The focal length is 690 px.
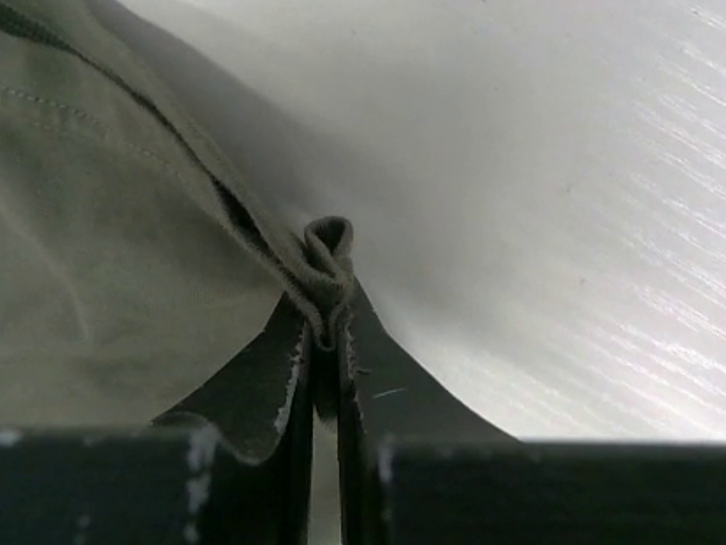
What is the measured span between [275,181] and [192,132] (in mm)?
26

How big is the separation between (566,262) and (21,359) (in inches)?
6.99

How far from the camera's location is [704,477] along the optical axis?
3.5 cm

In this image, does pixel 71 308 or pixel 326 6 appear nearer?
pixel 326 6

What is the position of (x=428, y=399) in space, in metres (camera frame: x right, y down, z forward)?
(0.010, 0.019, 0.103)

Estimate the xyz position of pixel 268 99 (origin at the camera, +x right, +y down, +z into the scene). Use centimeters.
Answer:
(-2.4, -4.5, 17.6)

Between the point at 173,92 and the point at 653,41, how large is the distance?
11.9 cm

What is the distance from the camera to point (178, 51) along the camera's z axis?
18.0 centimetres

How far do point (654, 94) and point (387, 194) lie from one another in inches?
2.55

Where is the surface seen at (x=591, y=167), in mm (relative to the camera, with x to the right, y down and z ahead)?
(51, -23, 155)

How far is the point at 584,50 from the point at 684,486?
129 mm

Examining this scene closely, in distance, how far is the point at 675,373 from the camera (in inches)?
6.58

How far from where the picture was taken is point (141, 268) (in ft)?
0.66

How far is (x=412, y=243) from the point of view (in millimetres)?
178

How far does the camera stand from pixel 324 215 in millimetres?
184

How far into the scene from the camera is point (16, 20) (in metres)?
0.19

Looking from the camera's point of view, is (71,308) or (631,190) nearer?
(631,190)

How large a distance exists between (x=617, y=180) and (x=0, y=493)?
0.14m

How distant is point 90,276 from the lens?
20.4 centimetres

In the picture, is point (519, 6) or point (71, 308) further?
point (71, 308)

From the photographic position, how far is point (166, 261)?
0.656ft
